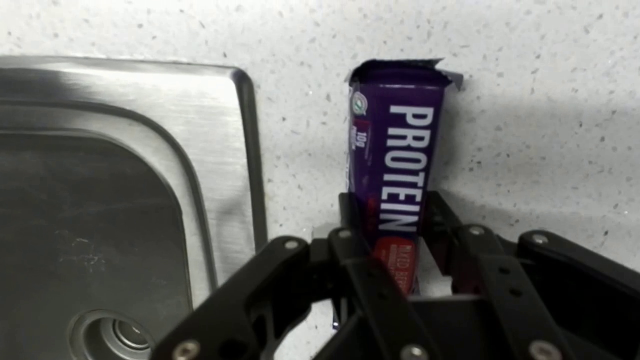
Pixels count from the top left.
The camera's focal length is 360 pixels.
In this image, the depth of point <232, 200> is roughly 190 mm.
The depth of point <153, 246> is 365 mm.
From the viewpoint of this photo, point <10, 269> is 401 mm away.
